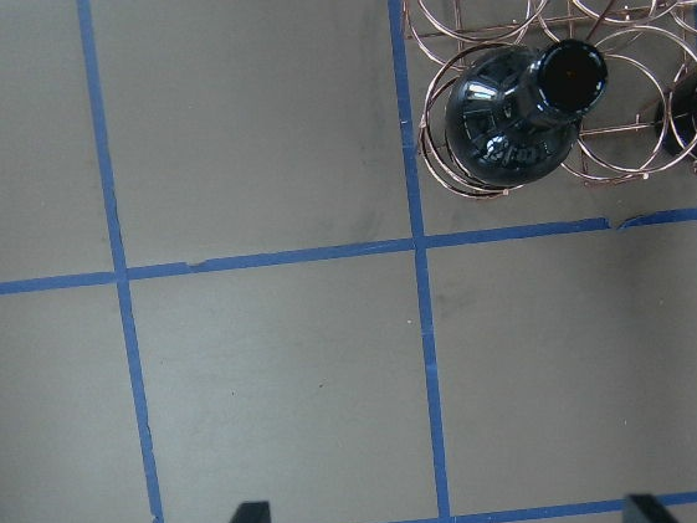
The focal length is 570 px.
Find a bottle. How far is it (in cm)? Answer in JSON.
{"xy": [517, 139], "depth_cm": 29.1}
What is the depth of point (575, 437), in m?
0.482
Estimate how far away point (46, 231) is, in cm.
46.4
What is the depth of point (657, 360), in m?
0.474
